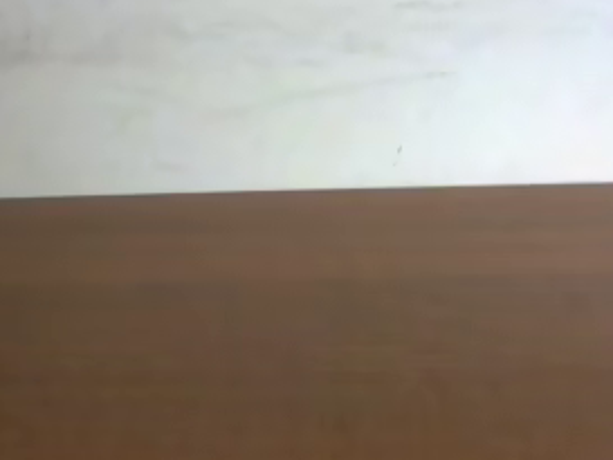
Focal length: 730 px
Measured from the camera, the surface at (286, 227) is 57.0 centimetres away.
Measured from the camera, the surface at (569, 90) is 62.0 centimetres away.
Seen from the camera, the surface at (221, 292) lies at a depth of 48.0 centimetres.
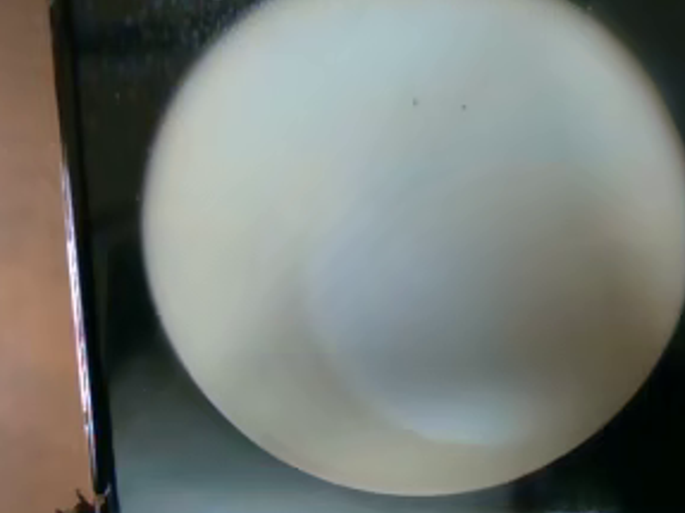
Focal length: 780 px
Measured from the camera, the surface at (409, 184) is 8.4 centimetres away.
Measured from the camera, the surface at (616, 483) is 8.9 centimetres away.
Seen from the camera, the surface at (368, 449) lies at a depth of 9.1 centimetres.
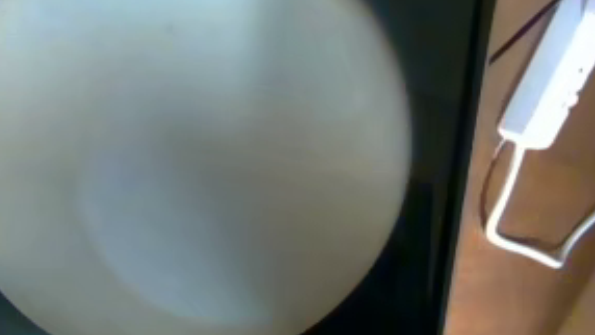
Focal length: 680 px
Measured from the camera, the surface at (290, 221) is 8.9 centimetres away.
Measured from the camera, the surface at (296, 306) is 9.1 centimetres away.
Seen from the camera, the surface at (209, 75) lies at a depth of 8.4 centimetres.
